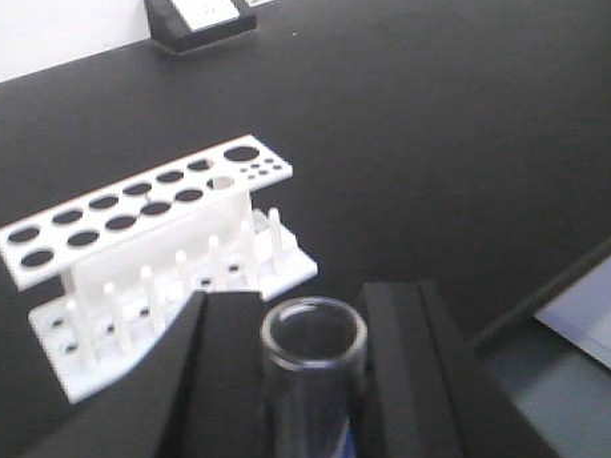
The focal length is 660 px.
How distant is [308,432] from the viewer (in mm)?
102

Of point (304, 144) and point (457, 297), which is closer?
point (457, 297)

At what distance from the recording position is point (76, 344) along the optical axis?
51.3 cm

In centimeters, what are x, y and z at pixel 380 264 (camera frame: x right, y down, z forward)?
(6.5, 3.1, 57.8)

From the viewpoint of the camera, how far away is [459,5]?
105.1cm

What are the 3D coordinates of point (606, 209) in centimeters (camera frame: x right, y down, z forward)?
(28.4, -1.9, 62.2)

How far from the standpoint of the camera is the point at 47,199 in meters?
0.685

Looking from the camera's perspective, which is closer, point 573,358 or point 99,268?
point 99,268

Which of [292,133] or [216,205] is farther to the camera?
[292,133]

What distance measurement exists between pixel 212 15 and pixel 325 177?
432 millimetres

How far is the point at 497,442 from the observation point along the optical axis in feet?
0.267

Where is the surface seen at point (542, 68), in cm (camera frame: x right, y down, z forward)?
(31.5, -21.3, 85.9)

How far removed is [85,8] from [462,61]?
0.545 meters

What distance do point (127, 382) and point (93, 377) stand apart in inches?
16.92

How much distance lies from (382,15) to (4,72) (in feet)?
1.883

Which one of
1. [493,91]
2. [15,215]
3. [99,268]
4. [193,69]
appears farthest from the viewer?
[193,69]

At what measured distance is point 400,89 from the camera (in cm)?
83.1

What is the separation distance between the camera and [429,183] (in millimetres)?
668

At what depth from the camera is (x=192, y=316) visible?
0.368 feet

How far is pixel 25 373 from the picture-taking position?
0.505 metres

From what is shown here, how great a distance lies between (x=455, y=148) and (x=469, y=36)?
1.029ft

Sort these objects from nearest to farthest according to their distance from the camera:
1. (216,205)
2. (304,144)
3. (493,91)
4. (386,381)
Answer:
(386,381)
(216,205)
(304,144)
(493,91)

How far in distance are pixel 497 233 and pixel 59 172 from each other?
46.7 centimetres
